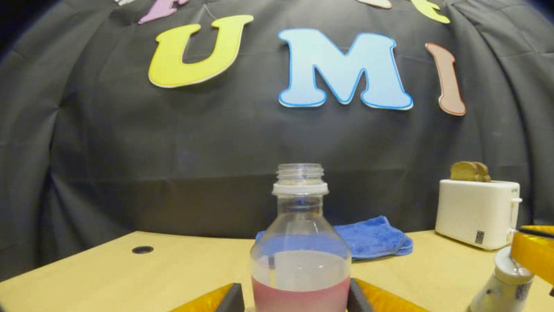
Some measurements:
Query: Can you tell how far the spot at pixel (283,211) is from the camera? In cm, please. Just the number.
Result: 13.0
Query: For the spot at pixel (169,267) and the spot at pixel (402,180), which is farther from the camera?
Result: spot at pixel (402,180)
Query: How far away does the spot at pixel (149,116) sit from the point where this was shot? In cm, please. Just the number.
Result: 59.7
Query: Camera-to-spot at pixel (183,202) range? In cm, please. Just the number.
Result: 56.4
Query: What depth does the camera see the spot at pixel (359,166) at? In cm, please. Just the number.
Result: 52.4
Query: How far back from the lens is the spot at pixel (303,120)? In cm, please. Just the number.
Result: 54.3
